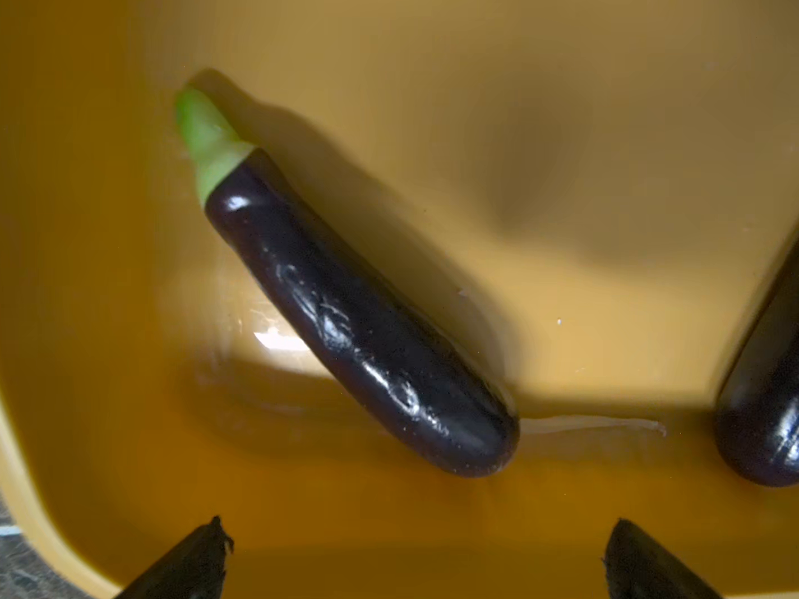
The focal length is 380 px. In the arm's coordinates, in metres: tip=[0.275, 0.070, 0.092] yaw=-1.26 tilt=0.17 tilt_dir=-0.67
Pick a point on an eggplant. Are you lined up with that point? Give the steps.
Eggplant: pixel (342, 306)
Where the gripper would land: (393, 429)
Offset right in the image ≈ -0.015 m
Offset up in the image ≈ 0.044 m
Image right, in the arm's axes = (cos(yaw), sin(yaw)) = (cos(-1.26), sin(-1.26)) = (0.306, -0.952)
Image up, in the arm's axes = (-sin(yaw), cos(yaw)) = (0.952, 0.306)
Move = offset right × image right + offset up × image up = -0.015 × (0.306, -0.952) + 0.044 × (0.952, 0.306) = (0.037, 0.028) m
Target = tip + move = (0.275, 0.070) + (0.037, 0.028) = (0.312, 0.098) m
Length of the move = √(0.037² + 0.028²) = 0.046 m
Lined up (within 0.02 m)? 0.046 ≥ 0.02, so no
